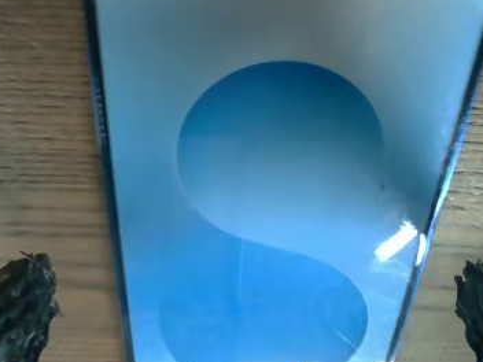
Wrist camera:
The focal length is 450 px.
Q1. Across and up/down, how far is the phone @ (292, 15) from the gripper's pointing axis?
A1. 0.006 m to the right and 0.054 m up

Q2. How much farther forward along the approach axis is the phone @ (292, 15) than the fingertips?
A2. roughly 0.013 m

